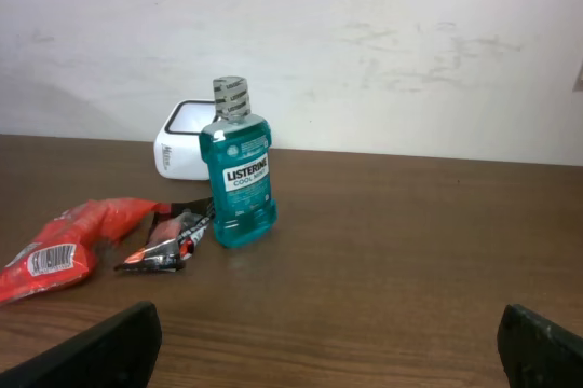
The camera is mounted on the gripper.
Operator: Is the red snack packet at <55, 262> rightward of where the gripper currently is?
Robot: no
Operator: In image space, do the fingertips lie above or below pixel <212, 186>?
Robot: The fingertips appear below pixel <212, 186> in the photo.
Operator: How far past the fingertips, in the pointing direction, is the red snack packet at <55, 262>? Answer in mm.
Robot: About 168 mm, forward only.
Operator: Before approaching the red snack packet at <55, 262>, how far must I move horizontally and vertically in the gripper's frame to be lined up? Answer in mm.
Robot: The gripper should go 230 mm to the left and 104 mm down.
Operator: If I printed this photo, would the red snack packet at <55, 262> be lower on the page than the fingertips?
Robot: No.
